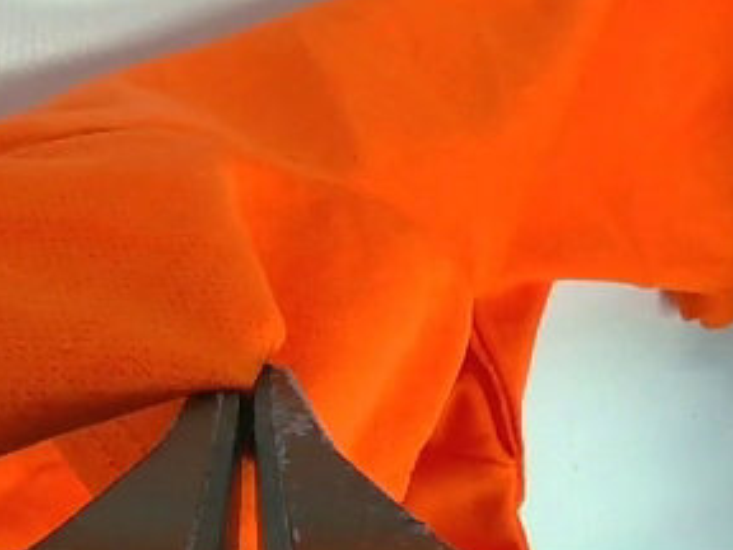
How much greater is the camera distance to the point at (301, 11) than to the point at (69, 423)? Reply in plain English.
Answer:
By about 13.0 cm.
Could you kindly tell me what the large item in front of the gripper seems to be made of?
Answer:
It seems to be made of soft woven or knitted fabric.
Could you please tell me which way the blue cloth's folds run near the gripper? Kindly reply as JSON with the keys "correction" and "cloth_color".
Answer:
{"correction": "The cloth near the gripper is not blue; it is orange.", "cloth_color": "orange"}
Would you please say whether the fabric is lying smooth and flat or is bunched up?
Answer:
The fabric is bunched up, with visible folds.
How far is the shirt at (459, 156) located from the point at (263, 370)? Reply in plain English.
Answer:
approx 15.8 cm
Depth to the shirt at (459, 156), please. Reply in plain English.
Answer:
The depth is 28.6 cm.
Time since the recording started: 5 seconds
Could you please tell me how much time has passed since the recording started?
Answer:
5 seconds
